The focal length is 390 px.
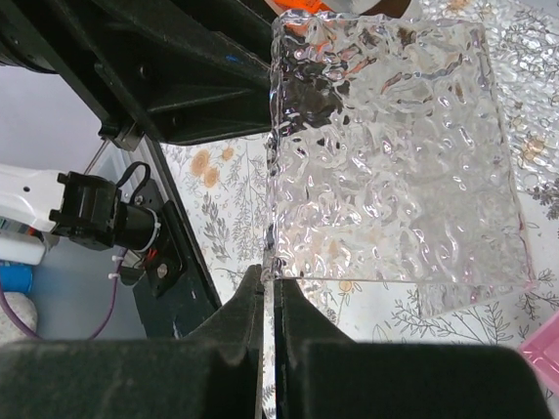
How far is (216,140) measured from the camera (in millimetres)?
183

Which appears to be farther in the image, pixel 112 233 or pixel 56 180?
pixel 112 233

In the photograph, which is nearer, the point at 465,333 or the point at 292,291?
the point at 292,291

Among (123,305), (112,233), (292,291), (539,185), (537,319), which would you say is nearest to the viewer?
(292,291)

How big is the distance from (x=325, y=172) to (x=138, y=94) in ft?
0.291

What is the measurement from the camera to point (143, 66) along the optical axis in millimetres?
155

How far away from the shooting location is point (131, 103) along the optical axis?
161 millimetres

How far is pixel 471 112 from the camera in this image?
0.134 meters

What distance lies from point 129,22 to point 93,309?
1.968 ft

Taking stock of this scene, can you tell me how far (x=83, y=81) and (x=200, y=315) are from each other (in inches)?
14.00

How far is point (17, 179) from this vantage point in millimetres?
419

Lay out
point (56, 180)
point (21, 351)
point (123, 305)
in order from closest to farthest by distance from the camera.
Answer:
point (21, 351), point (56, 180), point (123, 305)

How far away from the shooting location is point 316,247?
0.113 metres

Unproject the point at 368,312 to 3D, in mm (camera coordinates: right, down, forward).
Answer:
(77, 88, 327)

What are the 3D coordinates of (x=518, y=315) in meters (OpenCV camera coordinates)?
(0.164, 0.073, 0.260)

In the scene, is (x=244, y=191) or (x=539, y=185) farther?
(x=244, y=191)

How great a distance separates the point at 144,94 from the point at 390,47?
100 millimetres

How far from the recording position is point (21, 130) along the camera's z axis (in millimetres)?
697

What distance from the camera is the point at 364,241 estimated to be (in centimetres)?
11.5

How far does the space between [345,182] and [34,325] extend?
824 mm

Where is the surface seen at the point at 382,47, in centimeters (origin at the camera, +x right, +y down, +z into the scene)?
(3.8, -6.0, 14.4)

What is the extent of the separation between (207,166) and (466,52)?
16.73 inches

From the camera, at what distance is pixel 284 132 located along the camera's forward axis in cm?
12.9
